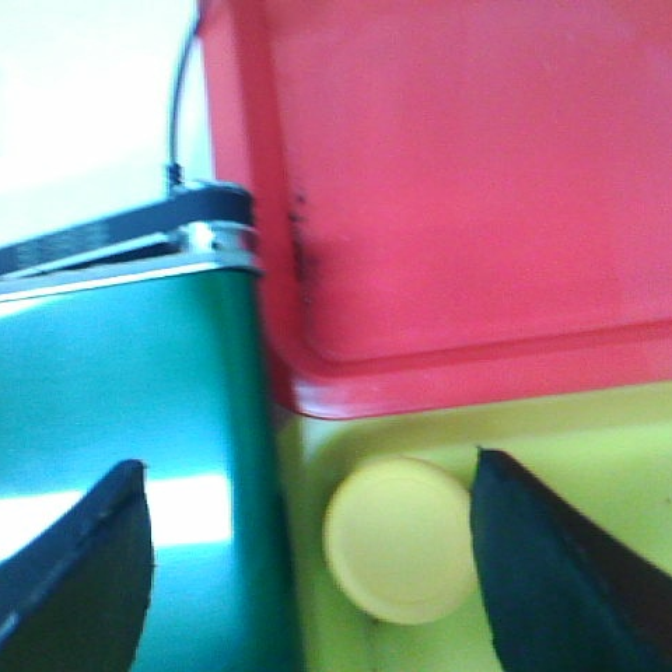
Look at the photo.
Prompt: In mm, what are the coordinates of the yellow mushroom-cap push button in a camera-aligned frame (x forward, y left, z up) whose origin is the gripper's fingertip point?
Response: (49, -19, -17)

